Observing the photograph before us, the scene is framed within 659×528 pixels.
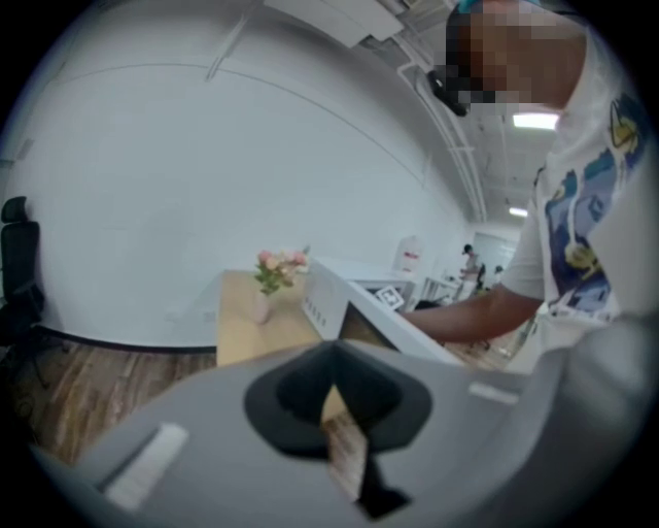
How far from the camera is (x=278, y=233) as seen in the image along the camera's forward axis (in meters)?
1.062

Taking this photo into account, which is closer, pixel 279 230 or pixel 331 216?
pixel 279 230

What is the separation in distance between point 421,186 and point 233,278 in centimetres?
245.5

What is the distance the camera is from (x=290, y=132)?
35.33 inches

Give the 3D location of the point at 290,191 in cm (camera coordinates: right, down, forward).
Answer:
(-28.3, -51.5, 102.8)

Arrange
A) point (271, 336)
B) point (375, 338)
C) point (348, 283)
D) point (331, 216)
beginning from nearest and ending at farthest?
point (375, 338)
point (348, 283)
point (271, 336)
point (331, 216)

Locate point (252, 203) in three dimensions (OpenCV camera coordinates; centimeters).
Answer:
(-50.9, -39.3, 91.6)

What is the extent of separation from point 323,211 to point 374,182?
66.4 cm

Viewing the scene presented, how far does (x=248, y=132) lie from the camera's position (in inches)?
29.90

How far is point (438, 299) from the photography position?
2.961m

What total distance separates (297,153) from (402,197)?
1332 mm

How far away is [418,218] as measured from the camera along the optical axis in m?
2.011

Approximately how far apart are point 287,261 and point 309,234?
30.52 inches

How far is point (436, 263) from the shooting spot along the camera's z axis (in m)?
2.741

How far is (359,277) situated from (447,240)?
340.0 centimetres

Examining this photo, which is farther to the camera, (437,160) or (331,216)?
(437,160)

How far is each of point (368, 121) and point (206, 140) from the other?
141.7cm

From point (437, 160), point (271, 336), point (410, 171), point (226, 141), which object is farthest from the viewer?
point (437, 160)

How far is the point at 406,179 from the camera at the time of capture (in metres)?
1.677

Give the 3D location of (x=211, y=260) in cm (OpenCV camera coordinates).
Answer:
(-77.1, -2.1, 86.2)

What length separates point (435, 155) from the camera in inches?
76.74

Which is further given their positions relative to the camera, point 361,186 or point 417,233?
point 417,233

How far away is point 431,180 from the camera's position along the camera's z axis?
201.9 cm
